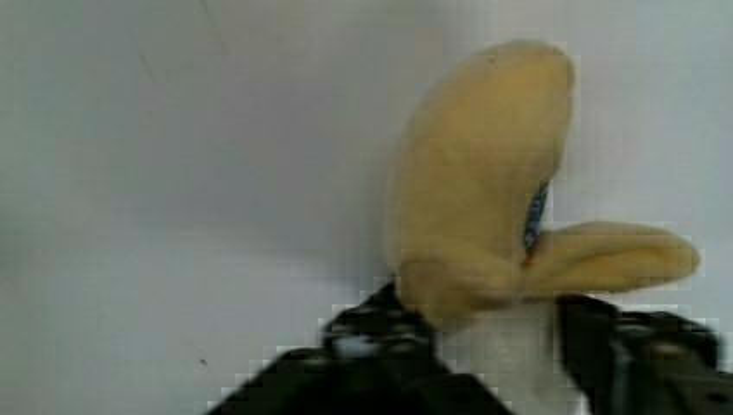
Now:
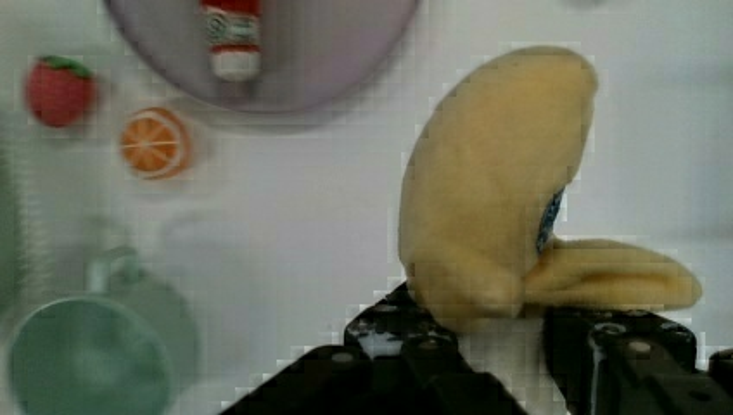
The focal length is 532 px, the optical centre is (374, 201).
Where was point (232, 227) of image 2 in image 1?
out of view
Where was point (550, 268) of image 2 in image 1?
moved
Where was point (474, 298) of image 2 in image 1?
moved
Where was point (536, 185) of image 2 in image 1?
moved
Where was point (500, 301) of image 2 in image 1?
moved
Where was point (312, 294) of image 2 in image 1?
out of view
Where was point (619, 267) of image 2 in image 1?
moved
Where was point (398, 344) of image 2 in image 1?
on the gripper
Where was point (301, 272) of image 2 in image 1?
out of view
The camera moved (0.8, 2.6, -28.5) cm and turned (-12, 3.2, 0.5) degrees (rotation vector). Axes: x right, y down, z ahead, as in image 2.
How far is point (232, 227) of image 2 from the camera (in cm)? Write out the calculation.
In image 1: out of view, so can't triangulate
Depth by eye ≈ 43.5 cm
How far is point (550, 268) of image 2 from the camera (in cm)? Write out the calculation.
In image 1: it moved, so can't triangulate
Depth by eye ≈ 13.6 cm
